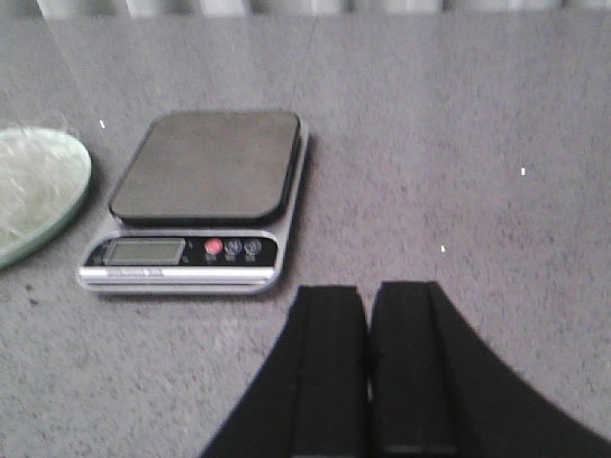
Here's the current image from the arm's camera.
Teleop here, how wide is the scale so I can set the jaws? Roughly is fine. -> Around 14 cm
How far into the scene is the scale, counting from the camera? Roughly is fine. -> Around 42 cm
